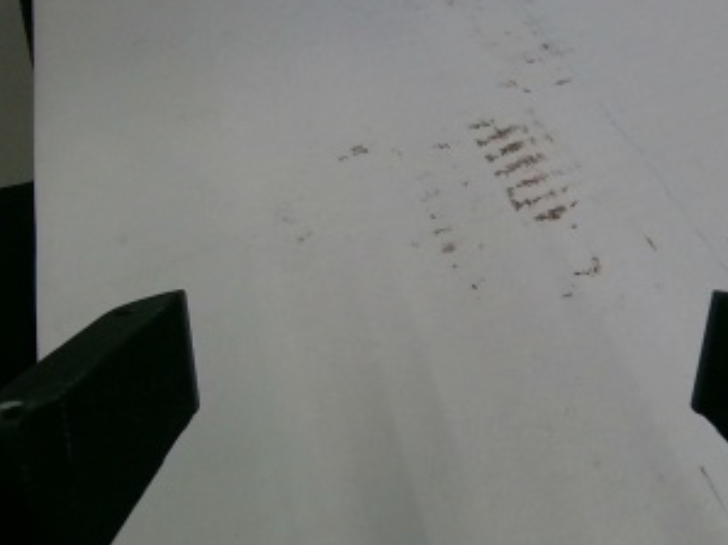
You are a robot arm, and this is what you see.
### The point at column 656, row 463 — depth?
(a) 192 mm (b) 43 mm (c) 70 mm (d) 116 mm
a

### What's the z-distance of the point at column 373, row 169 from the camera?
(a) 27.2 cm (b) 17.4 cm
a

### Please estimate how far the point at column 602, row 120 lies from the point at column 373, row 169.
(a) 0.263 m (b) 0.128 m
b

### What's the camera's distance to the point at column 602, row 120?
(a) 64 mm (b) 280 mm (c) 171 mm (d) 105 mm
b

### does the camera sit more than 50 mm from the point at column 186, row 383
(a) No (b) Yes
b

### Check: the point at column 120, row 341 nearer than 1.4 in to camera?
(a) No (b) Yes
a

